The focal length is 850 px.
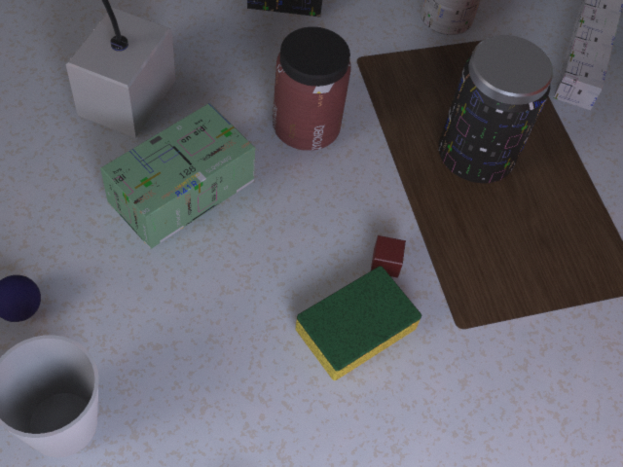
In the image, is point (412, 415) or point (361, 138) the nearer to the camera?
point (412, 415)

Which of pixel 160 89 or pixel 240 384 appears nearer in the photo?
pixel 240 384

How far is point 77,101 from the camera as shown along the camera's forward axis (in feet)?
2.90

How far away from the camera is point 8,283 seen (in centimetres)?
75.1

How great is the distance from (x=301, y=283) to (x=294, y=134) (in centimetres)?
16.3

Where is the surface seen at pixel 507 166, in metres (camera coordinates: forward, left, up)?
(0.884, -0.204, 0.069)

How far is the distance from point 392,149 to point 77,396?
41.4 centimetres

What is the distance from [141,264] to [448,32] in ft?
1.52

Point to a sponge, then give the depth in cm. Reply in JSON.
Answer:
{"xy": [357, 322], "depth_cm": 77.4}

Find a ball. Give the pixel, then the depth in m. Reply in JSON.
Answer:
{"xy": [18, 298], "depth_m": 0.748}

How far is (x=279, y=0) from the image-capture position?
39.27 inches

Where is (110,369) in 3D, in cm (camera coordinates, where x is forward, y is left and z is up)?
(76.1, 18.0, -12.2)

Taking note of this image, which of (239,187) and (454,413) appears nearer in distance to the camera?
(454,413)

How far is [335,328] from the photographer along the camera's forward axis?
0.77 metres

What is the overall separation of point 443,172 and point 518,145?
0.09 metres

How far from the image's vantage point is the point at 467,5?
3.200 feet

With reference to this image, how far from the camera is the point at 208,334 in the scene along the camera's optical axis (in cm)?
78.7

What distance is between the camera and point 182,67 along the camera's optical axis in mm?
956

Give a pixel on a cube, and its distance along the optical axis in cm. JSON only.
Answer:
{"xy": [388, 255], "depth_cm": 81.6}

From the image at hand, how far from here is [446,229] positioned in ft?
2.85

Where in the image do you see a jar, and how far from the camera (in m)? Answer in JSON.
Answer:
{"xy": [311, 88], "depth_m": 0.823}
